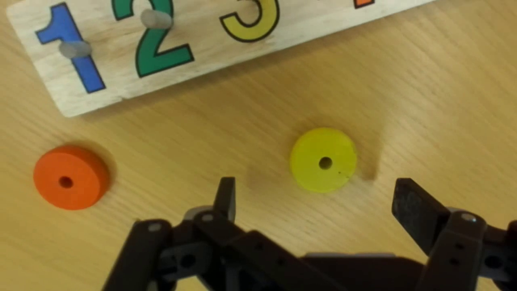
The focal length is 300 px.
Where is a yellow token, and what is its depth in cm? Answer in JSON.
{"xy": [323, 159], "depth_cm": 16.4}
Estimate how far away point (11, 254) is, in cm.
18.9
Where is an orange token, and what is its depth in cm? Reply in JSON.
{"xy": [71, 178], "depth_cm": 16.2}
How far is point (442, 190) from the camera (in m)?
0.179
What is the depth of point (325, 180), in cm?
16.4
